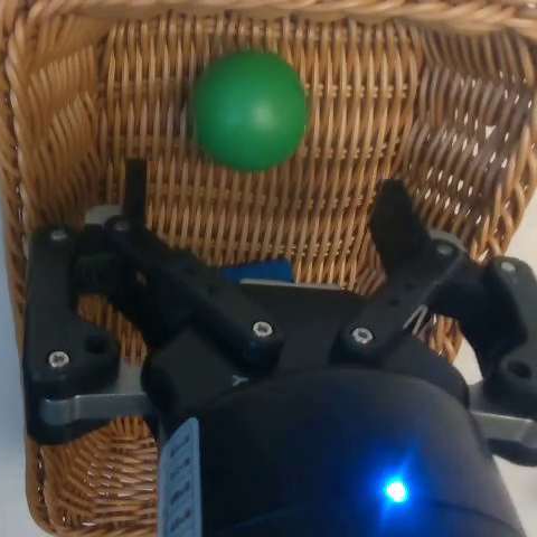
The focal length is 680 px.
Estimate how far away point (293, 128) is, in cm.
25.1
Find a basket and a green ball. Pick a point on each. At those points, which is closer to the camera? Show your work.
Basket: at (421, 86), depth: about 27.1 cm
Green ball: at (250, 111), depth: about 24.3 cm
Comparison: 24.3 < 27.1
Closer: green ball
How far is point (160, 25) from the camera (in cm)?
25.6
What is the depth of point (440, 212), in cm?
27.4
